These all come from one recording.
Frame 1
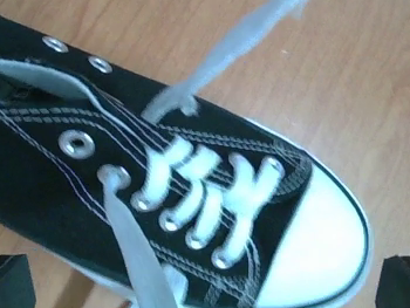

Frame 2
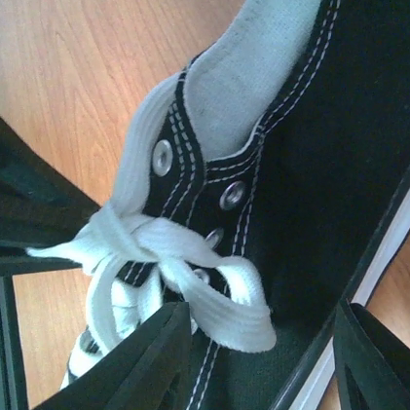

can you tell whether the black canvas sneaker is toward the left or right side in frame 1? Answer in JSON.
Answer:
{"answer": "left"}
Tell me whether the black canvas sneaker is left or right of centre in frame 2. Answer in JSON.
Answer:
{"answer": "right"}
